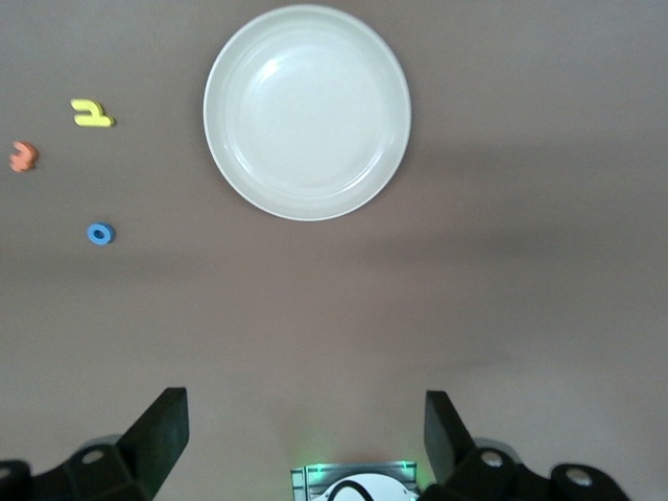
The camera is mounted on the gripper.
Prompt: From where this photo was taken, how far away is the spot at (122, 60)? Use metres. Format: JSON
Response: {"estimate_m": 0.380}

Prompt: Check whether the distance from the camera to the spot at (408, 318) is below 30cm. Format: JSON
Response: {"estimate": false}

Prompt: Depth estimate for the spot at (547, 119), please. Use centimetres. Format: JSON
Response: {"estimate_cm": 42.0}

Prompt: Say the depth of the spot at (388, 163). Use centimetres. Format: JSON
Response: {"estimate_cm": 41.4}

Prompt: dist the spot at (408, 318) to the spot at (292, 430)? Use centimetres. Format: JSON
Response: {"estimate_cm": 25.0}

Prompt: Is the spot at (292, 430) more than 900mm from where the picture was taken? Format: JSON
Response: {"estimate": false}

